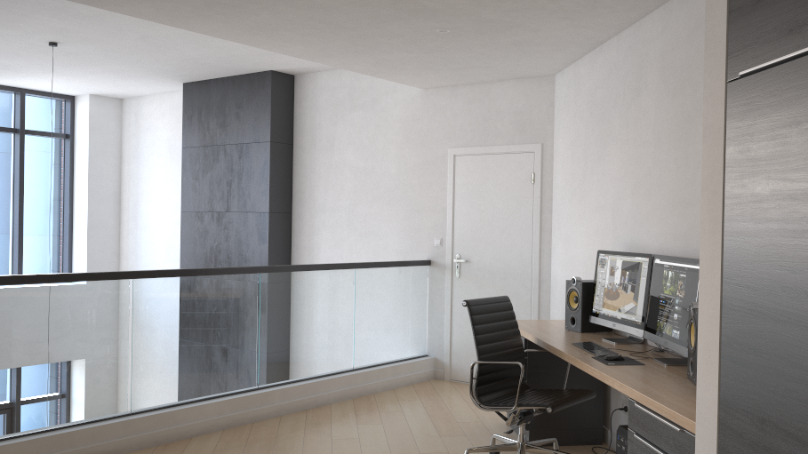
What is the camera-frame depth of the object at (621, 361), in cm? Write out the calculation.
Edge pixels: (592, 358), (644, 364)
Real span across the view ~ 26.1 cm
Span in pixels = sqrt((644 - 592)**2 + (364 - 358)**2) = 52 px
Focal length ~ 790 px
Depth = focal length * real span / span in pixels = 790 * 26.1 / 52 = 396.5 cm
